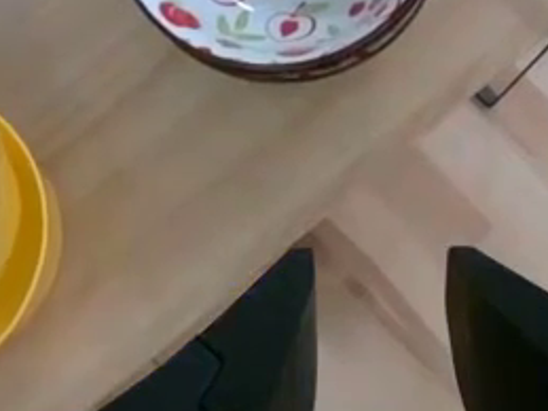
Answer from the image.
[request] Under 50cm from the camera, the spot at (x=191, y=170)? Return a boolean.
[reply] true
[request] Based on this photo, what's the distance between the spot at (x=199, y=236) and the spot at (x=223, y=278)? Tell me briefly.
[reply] The 3D distance between the spot at (x=199, y=236) and the spot at (x=223, y=278) comes to 2.1cm.
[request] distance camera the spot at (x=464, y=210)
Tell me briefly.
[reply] The spot at (x=464, y=210) lies at roughly 44.1cm from the camera.
